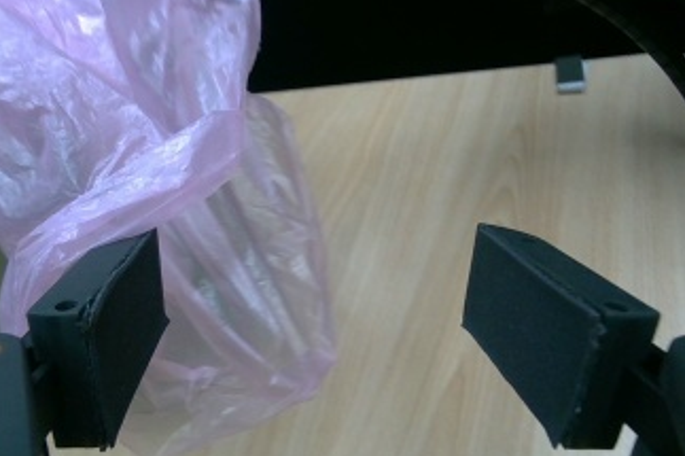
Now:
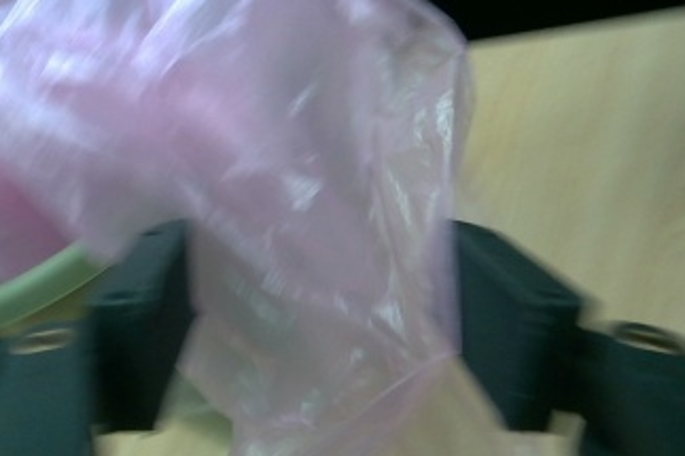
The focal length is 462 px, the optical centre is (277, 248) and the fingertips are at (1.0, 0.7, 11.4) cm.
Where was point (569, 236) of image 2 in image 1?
[417, 229]
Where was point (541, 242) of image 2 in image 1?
[397, 234]
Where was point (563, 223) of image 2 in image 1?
[413, 219]
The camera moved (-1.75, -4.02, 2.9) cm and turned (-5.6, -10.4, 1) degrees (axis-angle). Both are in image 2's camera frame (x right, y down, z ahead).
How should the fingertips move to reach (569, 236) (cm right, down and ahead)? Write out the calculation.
Match in image 1: (417, 229)
Lens distortion: small
Without the rotation = (417, 229) rotated by (5.6, 10.4, -1) degrees = (516, 177)
Disparity in y = 177 - 236 = -59 px
Pixels from centre = 177 - 248 = -71 px
Depth = (focal length * move down - pixels from centre * move ahead) / disparity = (462 * (-4.02) - (-71) * 2.9) / (-59) = (-1857.24 - (-205.9)) / (-59) = -1651.34 / (-59) = 28.0 cm
Right of the camera ≈ 17.9 cm
Down from the camera ≈ -0.7 cm
From the fingertips = (right, down, depth) - fingertips = (17.9, -0.7, 28.0) - (1.0, 0.7, 11.4) = (16.9, -1.4, 16.6) cm
Between the fingers? no
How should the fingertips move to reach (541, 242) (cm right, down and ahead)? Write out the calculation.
Match in image 1: (397, 234)
Lens distortion: small
Without the rotation = (397, 234) rotated by (5.6, 10.4, -1) degrees = (493, 183)
Disparity in y = 183 - 242 = -59 px
Pixels from centre = 183 - 248 = -65 px
Depth = (focal length * move down - pixels from centre * move ahead) / disparity = (462 * (-4.02) - (-65) * 2.9) / (-59) = (-1857.24 - (-188.5)) / (-59) = -1668.74 / (-59) = 28.3 cm
Right of the camera = (x - centre x) * depth / focal length = (541 - 277) * 28.3 / 462 = 16.2 cm
Down from the camera = (y - centre y) * depth / focal length = (242 - 248) * 28.3 / 462 = -0.4 cm
From the fingertips = (right, down, depth) - fingertips = (16.2, -0.4, 28.3) - (1.0, 0.7, 11.4) = (15.2, -1.1, 16.9) cm
Between the fingers? no
